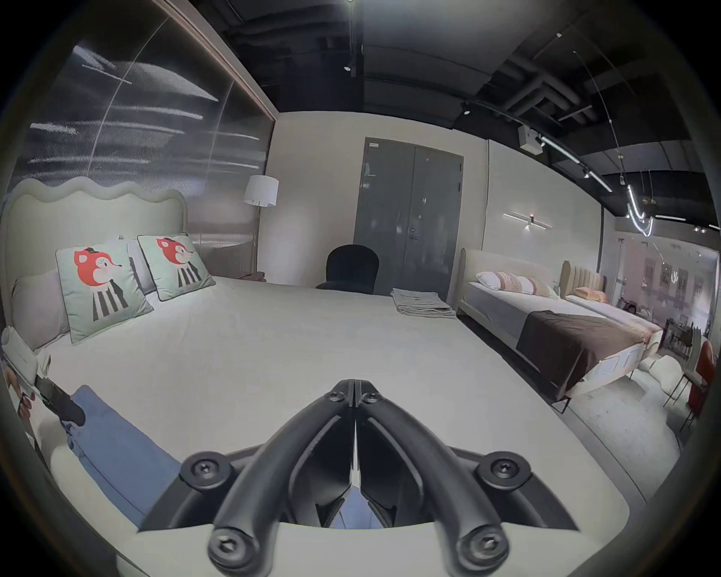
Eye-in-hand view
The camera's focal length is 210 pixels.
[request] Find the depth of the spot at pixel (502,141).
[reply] 240.1 cm, roughly.
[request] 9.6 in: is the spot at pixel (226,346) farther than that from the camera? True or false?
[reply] True
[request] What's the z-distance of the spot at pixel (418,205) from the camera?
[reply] Roughly 268.7 cm from the viewpoint.
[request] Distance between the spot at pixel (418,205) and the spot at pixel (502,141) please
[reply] About 200.1 cm apart.
